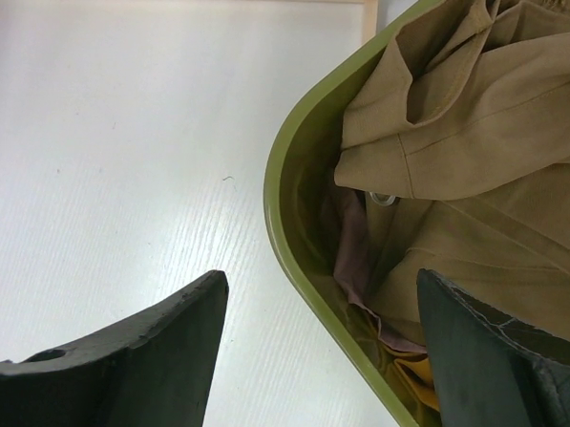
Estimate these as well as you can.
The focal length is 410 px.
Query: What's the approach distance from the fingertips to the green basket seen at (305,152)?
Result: 10.3 centimeters.
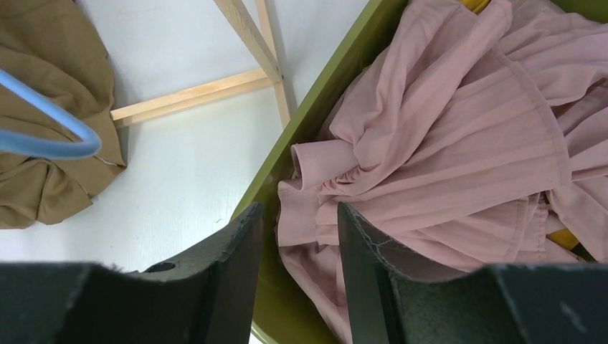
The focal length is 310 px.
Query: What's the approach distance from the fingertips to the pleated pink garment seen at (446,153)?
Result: 6.7 centimeters.
